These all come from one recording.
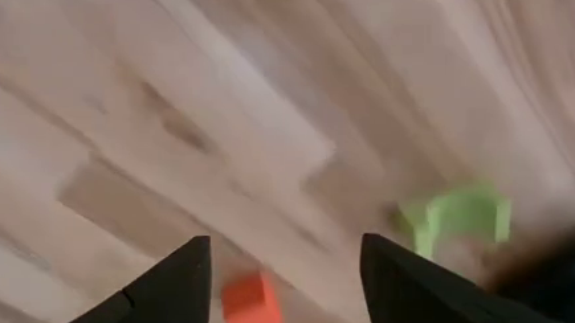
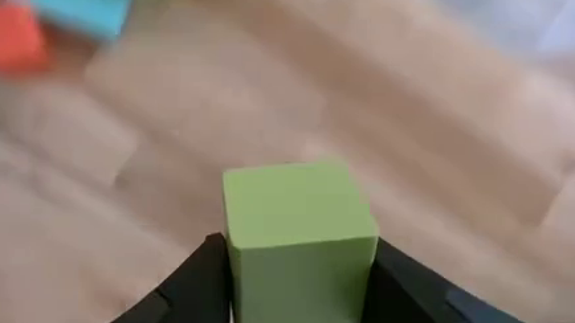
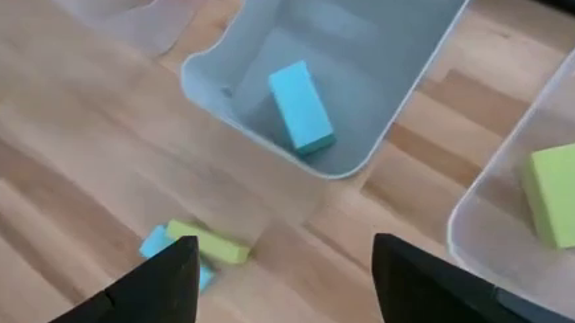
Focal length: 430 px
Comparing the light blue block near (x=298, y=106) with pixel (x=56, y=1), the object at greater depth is pixel (x=56, y=1).
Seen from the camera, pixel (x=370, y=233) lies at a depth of 33 centimetres.
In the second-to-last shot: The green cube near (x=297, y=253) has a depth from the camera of 8 centimetres.
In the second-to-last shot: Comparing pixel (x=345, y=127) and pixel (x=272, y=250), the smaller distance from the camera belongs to pixel (x=272, y=250).
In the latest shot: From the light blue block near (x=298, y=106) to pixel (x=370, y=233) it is 11 centimetres.
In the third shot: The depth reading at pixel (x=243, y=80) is 37 centimetres.
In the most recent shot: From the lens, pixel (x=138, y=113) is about 38 centimetres away.
